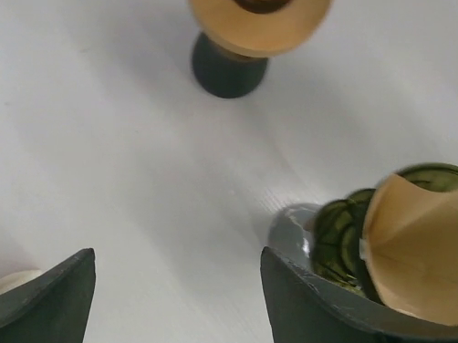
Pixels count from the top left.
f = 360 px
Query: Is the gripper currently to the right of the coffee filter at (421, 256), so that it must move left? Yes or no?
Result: no
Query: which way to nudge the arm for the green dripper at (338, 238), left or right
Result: For the green dripper at (338, 238), it's right.
